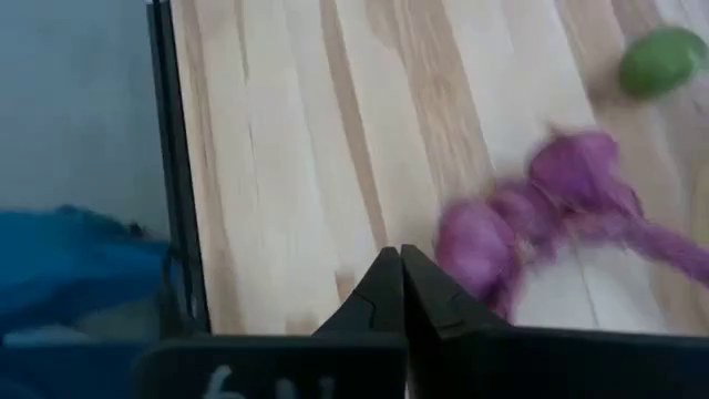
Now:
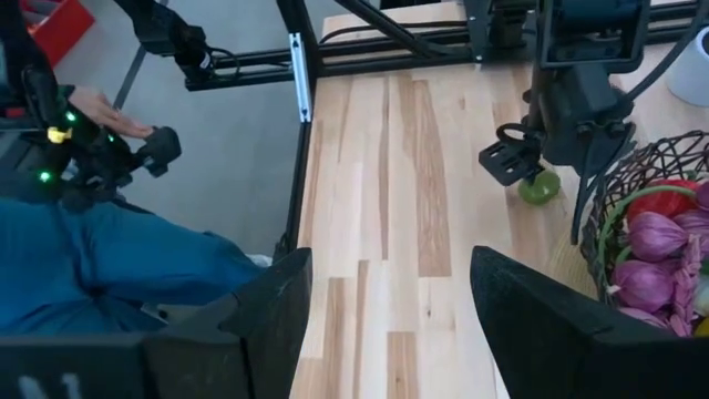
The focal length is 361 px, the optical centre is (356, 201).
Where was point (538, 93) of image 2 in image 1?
moved
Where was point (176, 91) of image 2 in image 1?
out of view
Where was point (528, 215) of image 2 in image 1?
[632, 120]
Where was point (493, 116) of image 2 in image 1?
out of view
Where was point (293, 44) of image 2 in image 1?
out of view
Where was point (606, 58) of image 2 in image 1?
moved
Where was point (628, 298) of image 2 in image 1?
out of view
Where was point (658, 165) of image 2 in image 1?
out of view
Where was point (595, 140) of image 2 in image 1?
moved
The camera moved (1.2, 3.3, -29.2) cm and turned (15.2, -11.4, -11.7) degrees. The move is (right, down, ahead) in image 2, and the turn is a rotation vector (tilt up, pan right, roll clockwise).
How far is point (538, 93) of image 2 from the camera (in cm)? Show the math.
Match in image 1: it moved, so can't triangulate
Estimated depth ≈ 36.9 cm
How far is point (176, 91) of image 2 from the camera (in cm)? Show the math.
Match in image 1: out of view, so can't triangulate
Estimated depth ≈ 231.3 cm
